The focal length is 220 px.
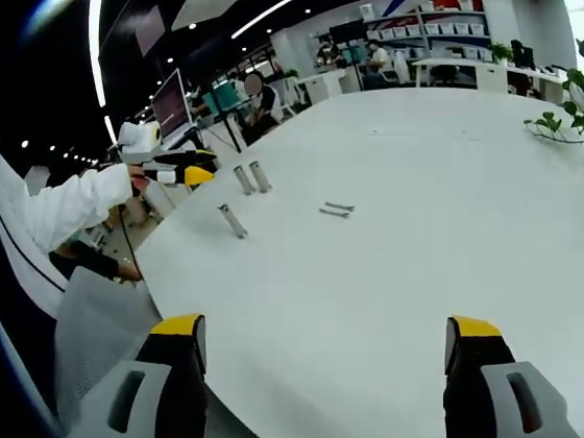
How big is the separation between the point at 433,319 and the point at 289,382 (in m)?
0.14

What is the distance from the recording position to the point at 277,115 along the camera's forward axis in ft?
7.91

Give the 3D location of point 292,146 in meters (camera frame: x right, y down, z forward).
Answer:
(-0.001, -0.207, 0.609)

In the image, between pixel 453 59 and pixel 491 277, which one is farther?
pixel 453 59

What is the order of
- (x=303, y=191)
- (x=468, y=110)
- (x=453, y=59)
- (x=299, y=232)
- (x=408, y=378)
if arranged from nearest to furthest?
(x=408, y=378), (x=299, y=232), (x=303, y=191), (x=468, y=110), (x=453, y=59)

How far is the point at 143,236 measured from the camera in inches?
110.07

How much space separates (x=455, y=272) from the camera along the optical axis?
0.17 m

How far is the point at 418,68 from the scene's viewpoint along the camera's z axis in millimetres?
2001

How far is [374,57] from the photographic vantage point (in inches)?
121.91

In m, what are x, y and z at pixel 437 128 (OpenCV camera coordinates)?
(0.330, -0.213, 0.401)

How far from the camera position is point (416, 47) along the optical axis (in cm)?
312.5

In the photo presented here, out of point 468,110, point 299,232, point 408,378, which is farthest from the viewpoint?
point 468,110

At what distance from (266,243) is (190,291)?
146 millimetres

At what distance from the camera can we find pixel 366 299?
7.74 inches

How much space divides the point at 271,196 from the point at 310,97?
3.40 metres

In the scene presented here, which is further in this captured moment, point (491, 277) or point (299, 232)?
point (299, 232)

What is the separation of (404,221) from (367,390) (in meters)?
0.20

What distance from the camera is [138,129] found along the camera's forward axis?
28.8 cm

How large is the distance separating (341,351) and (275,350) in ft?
0.22

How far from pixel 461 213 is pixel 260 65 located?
6530 millimetres

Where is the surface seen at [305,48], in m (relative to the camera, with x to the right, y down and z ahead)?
(0.205, -4.368, 4.436)

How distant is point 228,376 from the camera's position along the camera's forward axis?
0.598 ft

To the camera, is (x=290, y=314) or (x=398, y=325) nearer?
(x=398, y=325)
